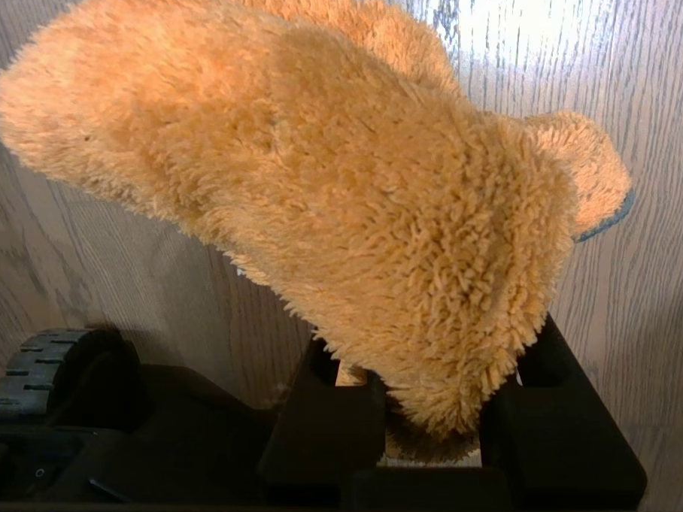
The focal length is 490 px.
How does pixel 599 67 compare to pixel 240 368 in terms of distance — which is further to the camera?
pixel 240 368

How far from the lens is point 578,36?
373mm

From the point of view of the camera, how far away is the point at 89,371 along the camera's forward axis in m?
0.492

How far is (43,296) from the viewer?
559 mm

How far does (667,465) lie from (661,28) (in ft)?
1.653

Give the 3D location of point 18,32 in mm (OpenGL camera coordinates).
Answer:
(-276, 192, -438)

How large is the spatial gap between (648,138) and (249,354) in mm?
456

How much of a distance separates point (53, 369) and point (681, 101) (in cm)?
60.4

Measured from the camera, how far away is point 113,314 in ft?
1.829

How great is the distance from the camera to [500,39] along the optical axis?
1.254 feet

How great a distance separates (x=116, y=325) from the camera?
563 mm

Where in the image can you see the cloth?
(323, 183)

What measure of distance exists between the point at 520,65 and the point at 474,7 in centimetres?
6.0

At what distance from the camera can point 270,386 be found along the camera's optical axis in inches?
22.45

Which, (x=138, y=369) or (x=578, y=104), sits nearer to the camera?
(x=578, y=104)

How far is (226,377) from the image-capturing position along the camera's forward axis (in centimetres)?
57.4

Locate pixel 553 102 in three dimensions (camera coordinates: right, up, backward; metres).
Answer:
(0.181, 0.131, -0.396)

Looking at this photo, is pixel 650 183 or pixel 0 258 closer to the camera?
pixel 650 183
